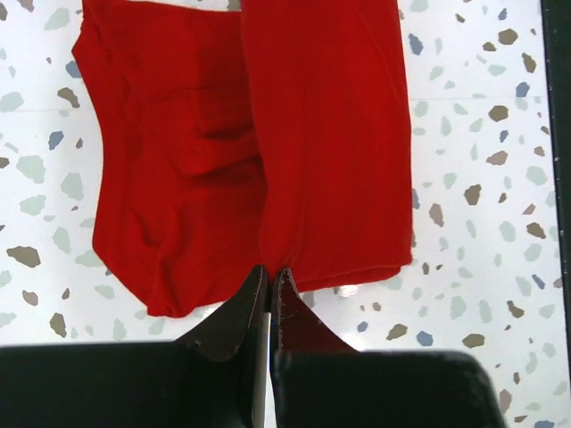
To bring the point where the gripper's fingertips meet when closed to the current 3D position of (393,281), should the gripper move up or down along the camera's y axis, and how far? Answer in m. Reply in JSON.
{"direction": "down", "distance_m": 0.030}

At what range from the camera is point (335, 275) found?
0.277 metres

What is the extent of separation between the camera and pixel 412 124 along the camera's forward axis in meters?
0.300

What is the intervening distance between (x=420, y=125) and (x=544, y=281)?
0.594ft

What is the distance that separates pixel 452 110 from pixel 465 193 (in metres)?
0.075

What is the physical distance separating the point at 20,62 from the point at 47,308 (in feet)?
0.625

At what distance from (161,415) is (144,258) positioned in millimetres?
252

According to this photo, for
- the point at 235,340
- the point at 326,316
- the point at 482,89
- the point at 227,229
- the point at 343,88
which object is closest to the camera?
the point at 235,340

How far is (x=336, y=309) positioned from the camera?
289 millimetres

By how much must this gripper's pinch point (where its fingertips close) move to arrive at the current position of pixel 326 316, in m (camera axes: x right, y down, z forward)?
(0.037, 0.058, 0.140)

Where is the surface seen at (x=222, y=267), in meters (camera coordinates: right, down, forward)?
(-0.052, 0.038, 0.264)

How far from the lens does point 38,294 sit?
0.263 m

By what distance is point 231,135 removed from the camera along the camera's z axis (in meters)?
0.264

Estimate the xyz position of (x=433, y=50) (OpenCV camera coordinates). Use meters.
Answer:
(0.125, -0.147, 0.304)

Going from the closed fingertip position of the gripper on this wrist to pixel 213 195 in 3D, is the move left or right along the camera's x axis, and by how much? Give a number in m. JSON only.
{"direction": "left", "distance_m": 0.051}

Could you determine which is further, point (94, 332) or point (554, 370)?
point (554, 370)

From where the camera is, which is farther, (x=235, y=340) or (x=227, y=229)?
(x=227, y=229)

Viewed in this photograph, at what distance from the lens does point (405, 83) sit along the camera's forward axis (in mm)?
283

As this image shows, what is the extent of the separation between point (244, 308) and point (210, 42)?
23.9cm

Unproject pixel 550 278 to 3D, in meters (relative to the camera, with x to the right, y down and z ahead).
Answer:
(0.235, 0.056, 0.311)

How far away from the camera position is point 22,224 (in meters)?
0.263

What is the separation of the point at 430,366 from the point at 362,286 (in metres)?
0.268

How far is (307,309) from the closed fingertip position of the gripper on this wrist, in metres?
0.053

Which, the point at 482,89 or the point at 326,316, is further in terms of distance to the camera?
the point at 482,89

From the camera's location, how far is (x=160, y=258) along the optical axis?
256 millimetres

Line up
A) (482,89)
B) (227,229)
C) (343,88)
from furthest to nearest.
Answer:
1. (482,89)
2. (227,229)
3. (343,88)

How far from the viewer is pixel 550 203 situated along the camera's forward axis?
313 mm
